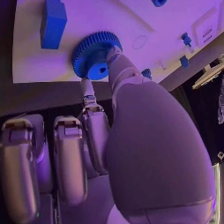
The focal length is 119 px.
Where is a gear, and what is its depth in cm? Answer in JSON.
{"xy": [95, 55], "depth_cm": 11.9}
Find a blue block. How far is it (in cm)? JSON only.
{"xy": [52, 21], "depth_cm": 5.6}
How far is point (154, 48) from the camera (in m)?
0.19
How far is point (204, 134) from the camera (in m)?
2.20
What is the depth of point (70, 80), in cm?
16.1
